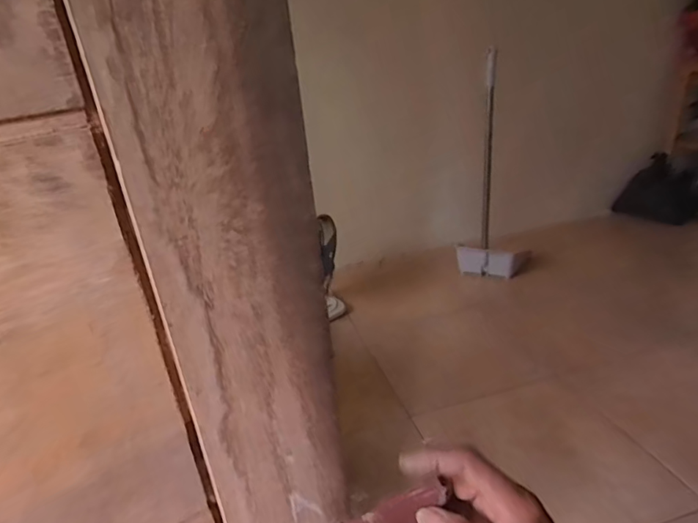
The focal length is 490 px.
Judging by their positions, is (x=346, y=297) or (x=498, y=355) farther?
(x=346, y=297)

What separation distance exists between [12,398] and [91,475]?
0.238 ft

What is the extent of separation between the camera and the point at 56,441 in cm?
26.4

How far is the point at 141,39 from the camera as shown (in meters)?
0.233

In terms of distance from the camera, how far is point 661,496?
0.906 metres

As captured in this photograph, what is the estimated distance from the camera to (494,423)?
3.529ft

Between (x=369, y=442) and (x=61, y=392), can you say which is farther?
(x=369, y=442)

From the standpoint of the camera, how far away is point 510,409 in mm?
1091

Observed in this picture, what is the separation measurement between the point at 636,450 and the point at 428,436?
0.407 m

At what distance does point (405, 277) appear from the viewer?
1.902 m

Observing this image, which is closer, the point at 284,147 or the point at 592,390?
the point at 284,147

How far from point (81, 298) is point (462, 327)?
1393 millimetres

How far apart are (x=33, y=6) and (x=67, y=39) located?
0.057 ft

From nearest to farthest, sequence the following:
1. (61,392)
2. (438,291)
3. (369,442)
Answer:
(61,392) < (369,442) < (438,291)

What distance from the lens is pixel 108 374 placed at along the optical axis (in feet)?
0.891

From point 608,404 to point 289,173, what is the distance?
3.580 ft

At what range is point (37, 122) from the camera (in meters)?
0.222

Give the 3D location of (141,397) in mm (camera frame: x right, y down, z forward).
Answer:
(-125, 82, 286)

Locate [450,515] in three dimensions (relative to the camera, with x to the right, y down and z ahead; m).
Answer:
(0.068, 0.173, 0.333)

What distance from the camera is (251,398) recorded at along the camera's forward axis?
1.113 ft

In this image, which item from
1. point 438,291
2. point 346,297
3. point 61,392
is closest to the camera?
point 61,392

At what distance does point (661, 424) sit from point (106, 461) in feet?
3.731

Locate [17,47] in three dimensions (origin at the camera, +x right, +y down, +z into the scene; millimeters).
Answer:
(-143, -92, 206)
